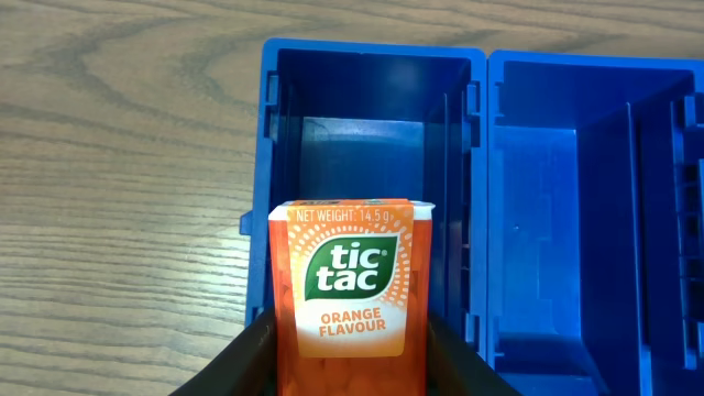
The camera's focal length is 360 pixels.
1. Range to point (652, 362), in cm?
~17.3 cm
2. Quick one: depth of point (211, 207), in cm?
~22.8 cm
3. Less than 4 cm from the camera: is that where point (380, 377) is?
No
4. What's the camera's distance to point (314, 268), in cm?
~8.0 cm
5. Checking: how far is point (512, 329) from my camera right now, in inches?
~8.6 in
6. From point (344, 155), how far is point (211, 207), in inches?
~3.6 in
